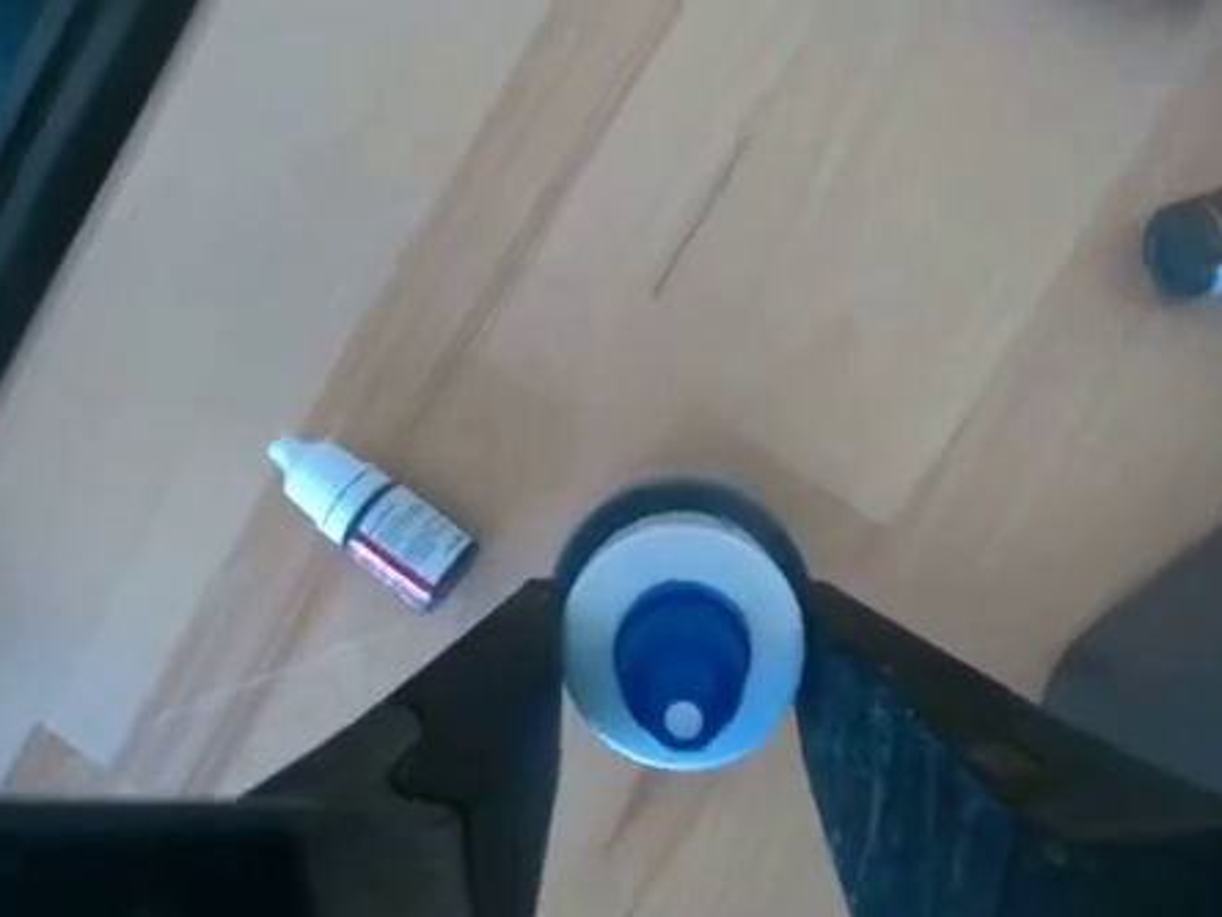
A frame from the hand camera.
**What's the distance to the white cap at pixel (334,480) from the camera position? No need to be exact.**
18 cm

**How far apart, point to point, are the white cap at pixel (334,480) and the bottle at pixel (397,535)? No need to be exact.**
2 cm

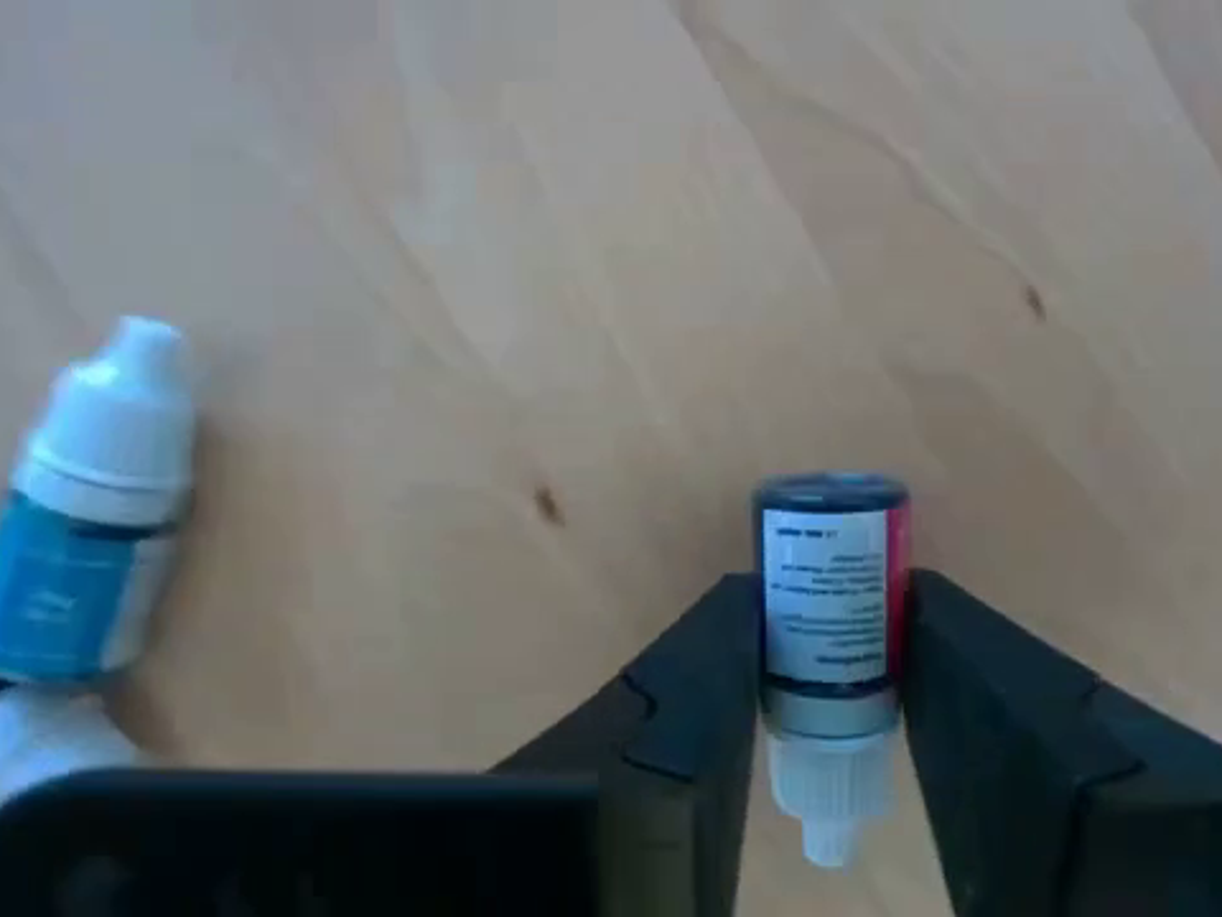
**What's the distance to the small bottle at pixel (77,556) from the camera position? No need to be exact.**
10 cm

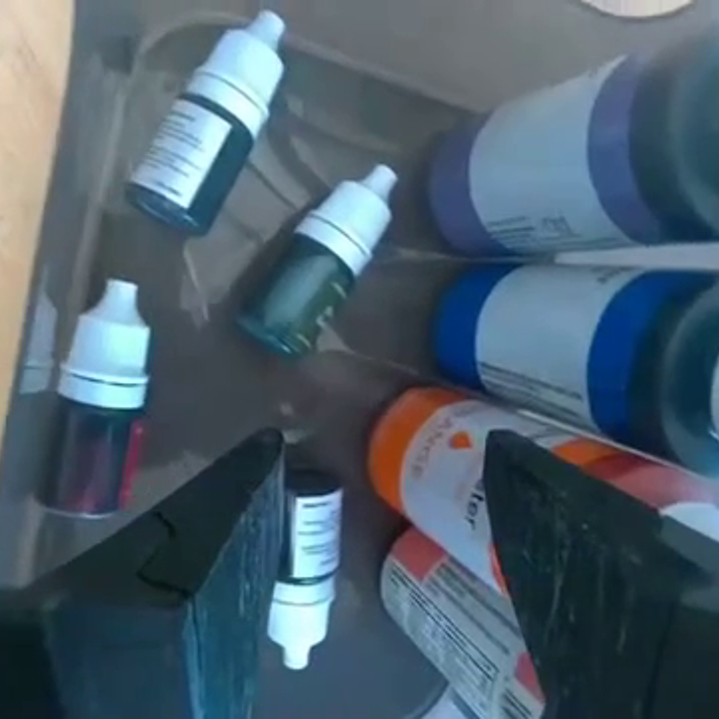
**What's the distance to the white cap at pixel (106,368) from the camera position? No need to be exact.**
13 cm

